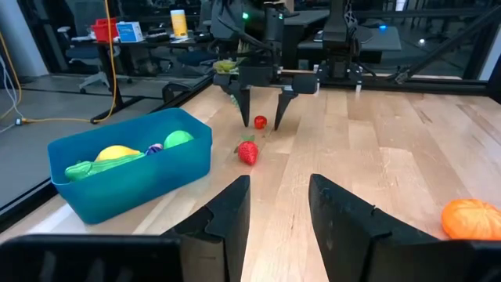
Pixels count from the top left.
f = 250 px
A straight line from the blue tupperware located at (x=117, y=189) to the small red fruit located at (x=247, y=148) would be 17.9 centimeters long.
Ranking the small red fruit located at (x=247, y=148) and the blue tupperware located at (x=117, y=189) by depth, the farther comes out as the small red fruit.
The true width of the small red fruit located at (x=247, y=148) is 2.9 centimeters.
